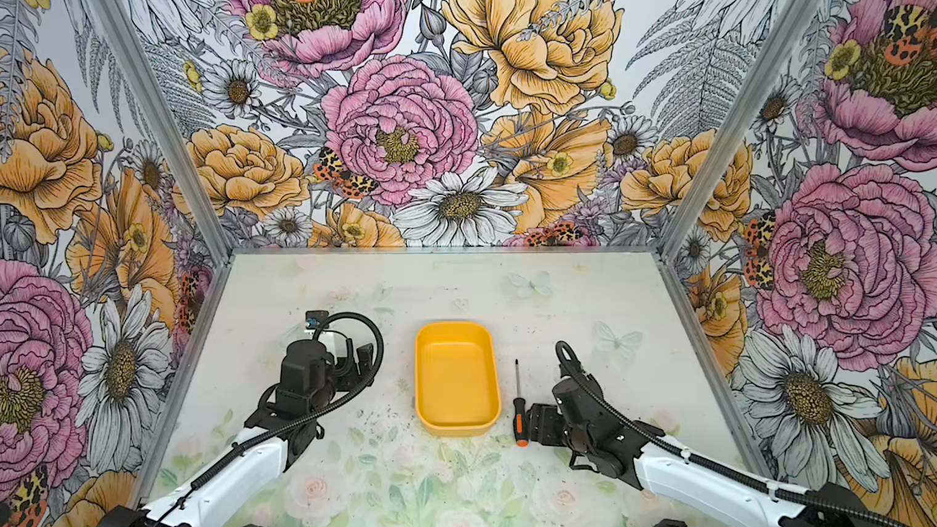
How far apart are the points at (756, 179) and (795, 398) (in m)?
0.43
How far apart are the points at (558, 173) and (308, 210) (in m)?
0.62
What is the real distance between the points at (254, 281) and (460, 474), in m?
0.70
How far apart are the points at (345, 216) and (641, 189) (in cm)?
73.8
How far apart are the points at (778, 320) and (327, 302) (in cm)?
94.6
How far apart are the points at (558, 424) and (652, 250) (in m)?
0.71
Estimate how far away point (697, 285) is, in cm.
116.5
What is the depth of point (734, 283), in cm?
102.1
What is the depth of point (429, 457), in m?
0.89
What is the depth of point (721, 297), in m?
1.07
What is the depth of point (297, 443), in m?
0.63
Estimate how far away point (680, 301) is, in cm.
119.4
